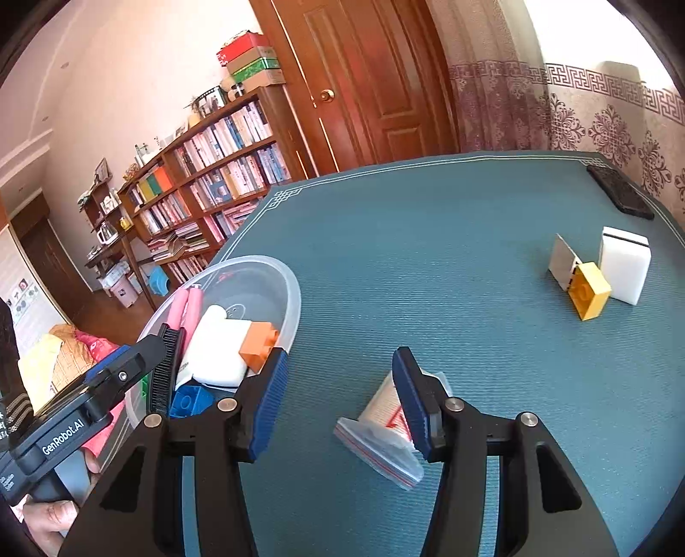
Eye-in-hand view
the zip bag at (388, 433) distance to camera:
11 cm
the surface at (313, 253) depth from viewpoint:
32 cm
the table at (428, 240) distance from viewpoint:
26 cm
